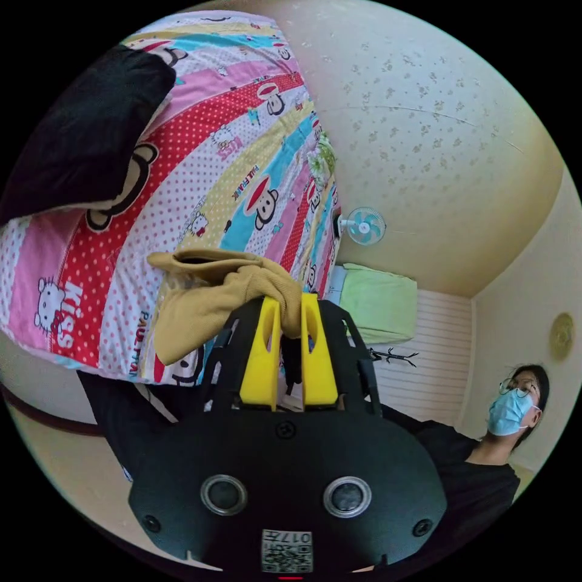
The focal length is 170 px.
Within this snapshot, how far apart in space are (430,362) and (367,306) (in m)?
1.395

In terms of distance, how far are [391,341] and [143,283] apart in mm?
2515

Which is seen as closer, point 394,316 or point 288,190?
point 288,190

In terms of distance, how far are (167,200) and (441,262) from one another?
251.5 centimetres

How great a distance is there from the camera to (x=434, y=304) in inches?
85.87

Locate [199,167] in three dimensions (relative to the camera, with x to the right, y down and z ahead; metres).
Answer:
(-0.214, -0.296, 0.286)

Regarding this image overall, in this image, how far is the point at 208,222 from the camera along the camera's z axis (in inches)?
14.25

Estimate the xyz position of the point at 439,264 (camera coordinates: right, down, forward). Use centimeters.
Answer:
(185.9, -41.1, 167.9)

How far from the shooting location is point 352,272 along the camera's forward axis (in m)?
2.231

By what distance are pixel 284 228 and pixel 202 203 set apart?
41.1 cm

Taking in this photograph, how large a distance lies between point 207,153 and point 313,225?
2.499 ft

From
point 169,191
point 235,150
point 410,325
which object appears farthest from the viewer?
point 410,325

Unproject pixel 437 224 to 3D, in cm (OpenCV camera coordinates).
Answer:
(140.0, -70.1, 121.3)

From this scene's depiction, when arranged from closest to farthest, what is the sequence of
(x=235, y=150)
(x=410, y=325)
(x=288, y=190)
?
(x=235, y=150) → (x=288, y=190) → (x=410, y=325)

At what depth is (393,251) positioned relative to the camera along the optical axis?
1818 mm

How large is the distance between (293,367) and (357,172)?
147.3 centimetres

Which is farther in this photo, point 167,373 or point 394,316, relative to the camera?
point 394,316

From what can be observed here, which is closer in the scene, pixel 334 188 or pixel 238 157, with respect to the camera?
pixel 238 157

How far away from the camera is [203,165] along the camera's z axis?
0.968 feet

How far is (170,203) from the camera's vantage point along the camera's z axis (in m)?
0.258

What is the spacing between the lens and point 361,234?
4.469 ft

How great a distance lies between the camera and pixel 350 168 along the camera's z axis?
107.8cm

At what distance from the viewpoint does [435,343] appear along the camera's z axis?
2004mm
